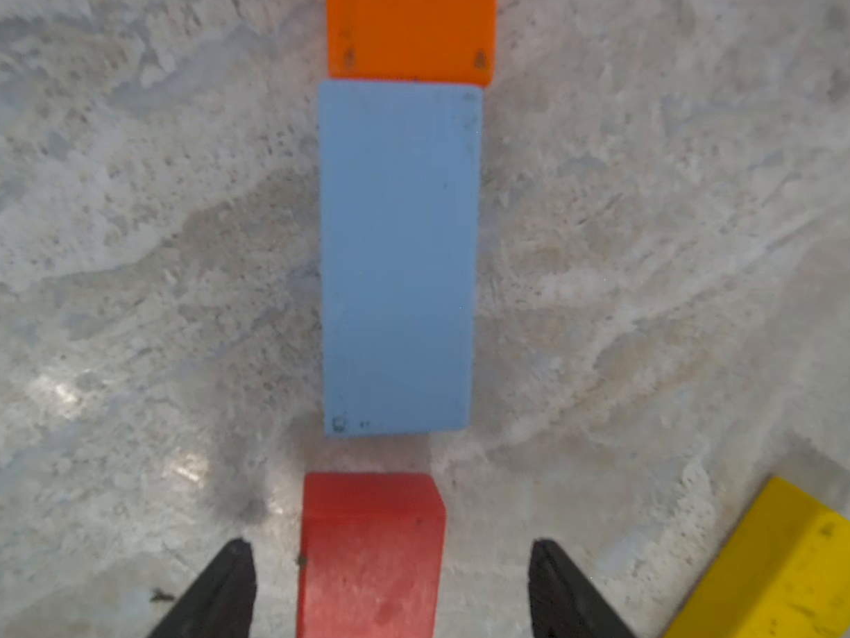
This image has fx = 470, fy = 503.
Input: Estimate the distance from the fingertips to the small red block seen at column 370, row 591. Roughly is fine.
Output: 1 centimetre
